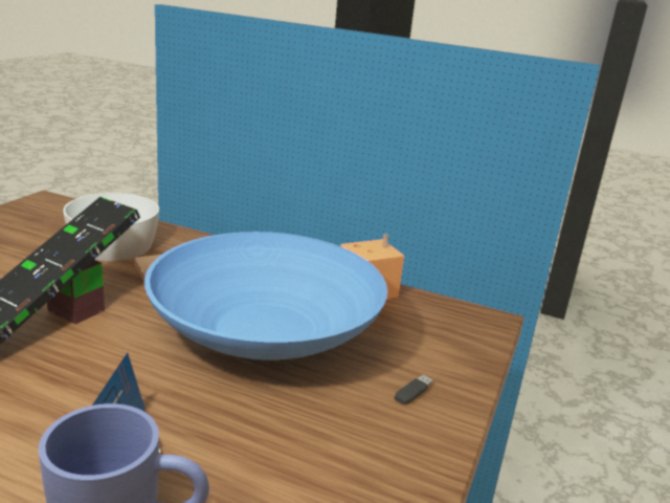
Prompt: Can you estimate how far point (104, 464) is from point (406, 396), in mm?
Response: Approx. 276 millimetres

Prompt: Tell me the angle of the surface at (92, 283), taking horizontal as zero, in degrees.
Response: Approx. 90°

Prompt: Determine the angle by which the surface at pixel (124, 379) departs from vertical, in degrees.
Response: Approx. 14°

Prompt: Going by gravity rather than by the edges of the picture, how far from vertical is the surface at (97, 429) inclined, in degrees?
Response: Approx. 1°

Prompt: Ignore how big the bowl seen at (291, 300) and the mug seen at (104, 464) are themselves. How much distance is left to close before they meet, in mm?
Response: Approx. 122 millimetres

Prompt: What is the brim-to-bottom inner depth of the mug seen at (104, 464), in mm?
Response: Approx. 69 millimetres

